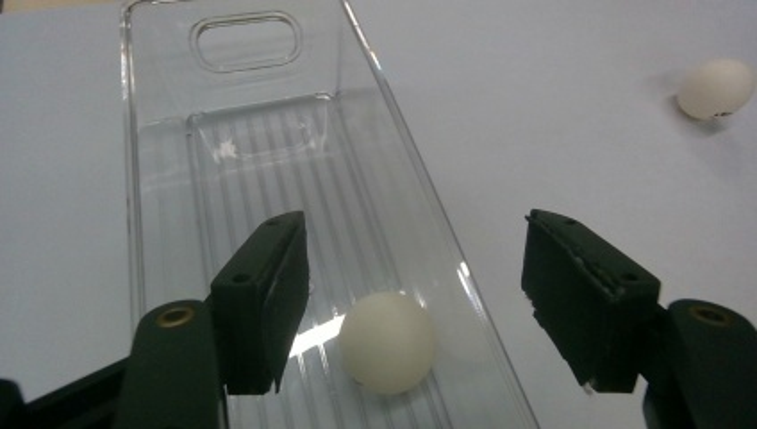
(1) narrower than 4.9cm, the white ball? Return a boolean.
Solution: True
